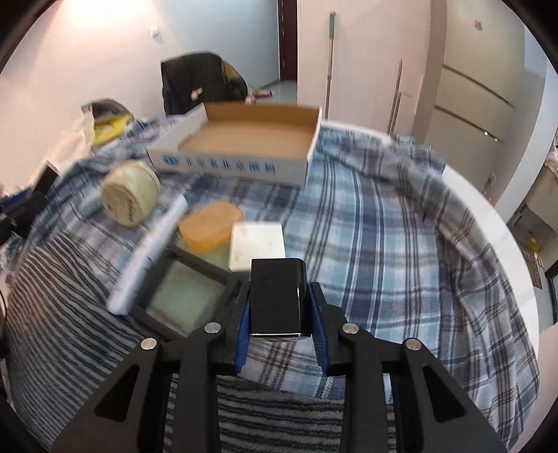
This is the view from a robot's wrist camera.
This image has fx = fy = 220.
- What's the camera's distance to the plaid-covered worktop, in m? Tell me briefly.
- Roughly 0.219m from the viewpoint.
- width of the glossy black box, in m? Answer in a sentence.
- It's about 0.030m across.
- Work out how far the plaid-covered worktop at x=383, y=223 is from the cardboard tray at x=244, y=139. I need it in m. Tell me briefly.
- Close to 0.254m.
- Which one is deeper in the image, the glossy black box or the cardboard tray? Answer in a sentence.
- My answer is the cardboard tray.
